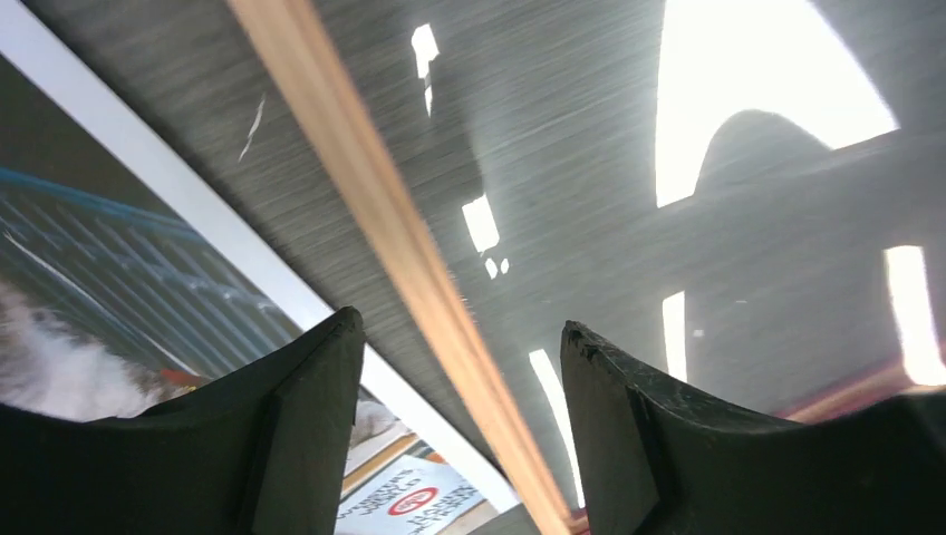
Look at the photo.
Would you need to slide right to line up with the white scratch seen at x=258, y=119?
Nope.

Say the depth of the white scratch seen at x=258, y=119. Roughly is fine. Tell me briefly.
Roughly 7 inches from the viewpoint.

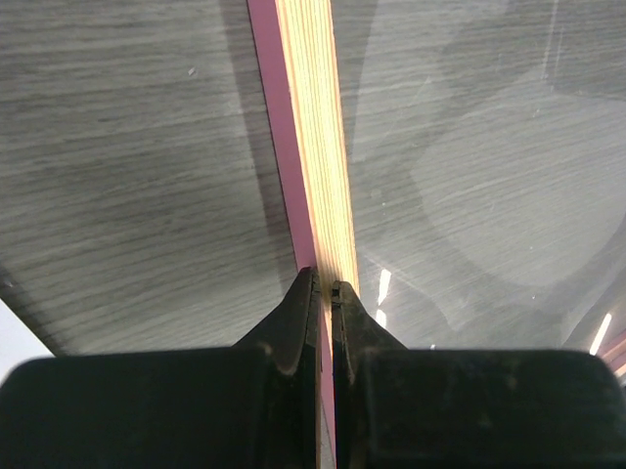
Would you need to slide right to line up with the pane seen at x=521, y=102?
Yep.

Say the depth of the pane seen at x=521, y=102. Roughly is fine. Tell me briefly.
Roughly 7 inches from the viewpoint.

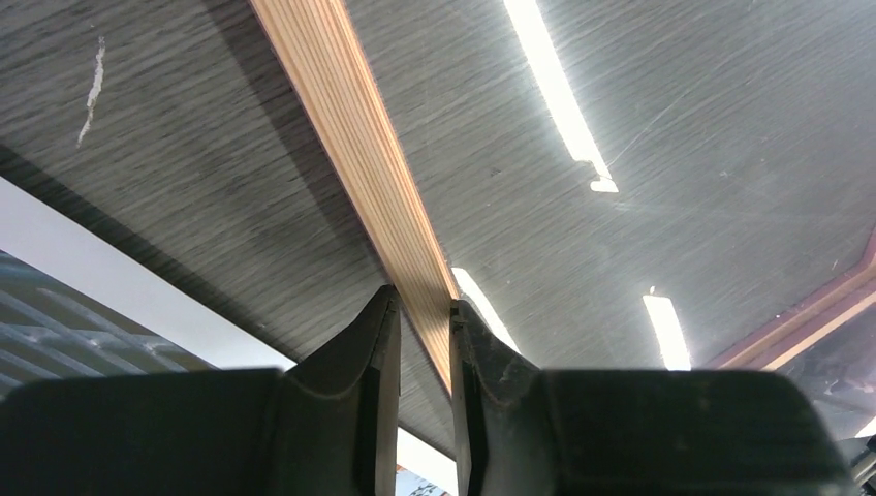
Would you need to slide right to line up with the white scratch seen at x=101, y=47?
Nope.

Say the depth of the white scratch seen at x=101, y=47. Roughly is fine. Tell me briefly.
Roughly 4 inches from the viewpoint.

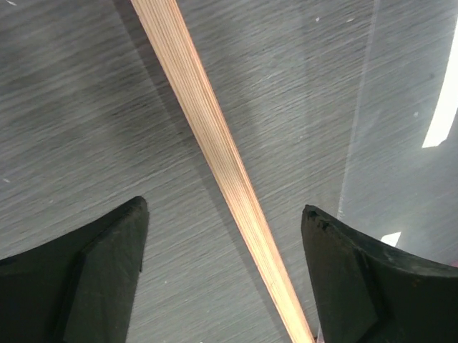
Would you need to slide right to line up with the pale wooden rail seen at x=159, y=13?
Nope.

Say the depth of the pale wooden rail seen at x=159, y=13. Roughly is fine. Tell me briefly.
Roughly 5 inches from the viewpoint.

